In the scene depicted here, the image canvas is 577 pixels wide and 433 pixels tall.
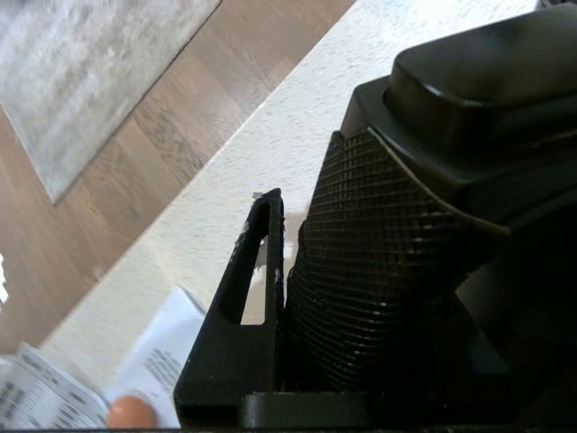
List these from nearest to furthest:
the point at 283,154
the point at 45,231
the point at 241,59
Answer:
the point at 283,154 < the point at 241,59 < the point at 45,231

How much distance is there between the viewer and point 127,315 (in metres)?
0.471

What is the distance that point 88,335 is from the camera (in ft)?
1.612

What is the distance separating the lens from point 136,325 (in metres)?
0.462

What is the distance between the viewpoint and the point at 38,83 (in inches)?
82.85

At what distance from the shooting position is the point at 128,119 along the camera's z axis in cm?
178.2

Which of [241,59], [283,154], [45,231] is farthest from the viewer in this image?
[45,231]

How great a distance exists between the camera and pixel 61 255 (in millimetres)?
1828

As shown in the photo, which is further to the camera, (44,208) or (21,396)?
(44,208)

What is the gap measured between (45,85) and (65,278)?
1068 mm

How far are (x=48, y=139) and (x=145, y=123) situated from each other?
25.82 inches

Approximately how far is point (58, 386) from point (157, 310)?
15.5cm

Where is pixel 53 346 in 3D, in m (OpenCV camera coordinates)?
(-0.313, 0.173, 0.510)

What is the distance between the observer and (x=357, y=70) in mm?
401

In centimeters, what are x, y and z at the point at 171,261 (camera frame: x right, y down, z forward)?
(-13.8, 5.4, 45.7)

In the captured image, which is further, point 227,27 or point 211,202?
point 227,27

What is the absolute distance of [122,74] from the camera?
1.849m

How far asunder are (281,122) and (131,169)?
4.828ft

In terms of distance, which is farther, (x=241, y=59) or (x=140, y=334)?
(x=241, y=59)

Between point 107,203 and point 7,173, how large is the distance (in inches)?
31.84

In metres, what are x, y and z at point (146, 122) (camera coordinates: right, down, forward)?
(-0.636, -0.421, 1.735)

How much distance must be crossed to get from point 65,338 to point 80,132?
5.500 ft

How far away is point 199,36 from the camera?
1686 mm
